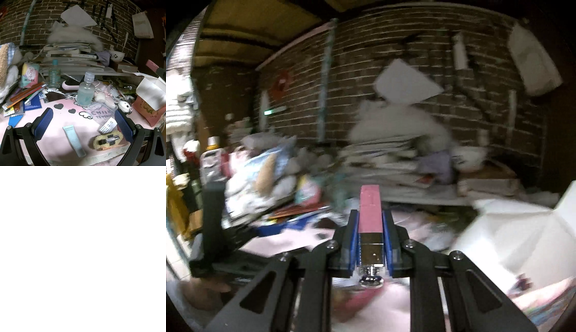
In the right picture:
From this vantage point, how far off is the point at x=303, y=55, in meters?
0.826 m
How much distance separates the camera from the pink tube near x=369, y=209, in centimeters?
12.1 cm
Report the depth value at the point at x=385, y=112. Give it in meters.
0.549 m
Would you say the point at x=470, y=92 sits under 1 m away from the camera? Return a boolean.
true
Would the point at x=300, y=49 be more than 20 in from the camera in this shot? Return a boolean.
true
